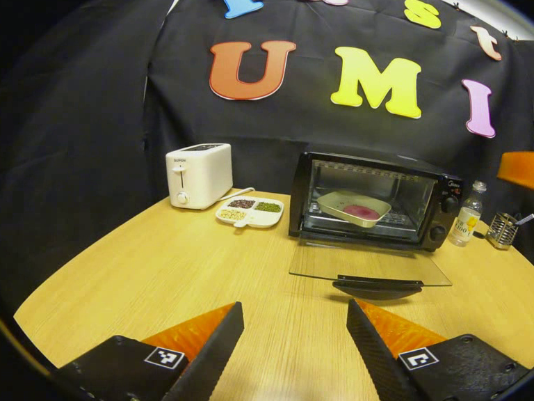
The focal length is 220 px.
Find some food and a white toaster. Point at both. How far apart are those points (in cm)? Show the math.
Food: at (355, 209), depth ≈ 48.8 cm
White toaster: at (198, 164), depth ≈ 49.2 cm
Difference in the image plane ≈ 39.3 cm
Depth difference = 49.2 - 48.8 = 0.4 cm
Total distance = sqrt(difference in the image plane^2 + depth difference^2) = sqrt(39.3^2 + 0.4^2) = 39.3 cm
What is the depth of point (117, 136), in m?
0.53
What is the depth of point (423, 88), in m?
0.62
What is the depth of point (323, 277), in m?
0.37
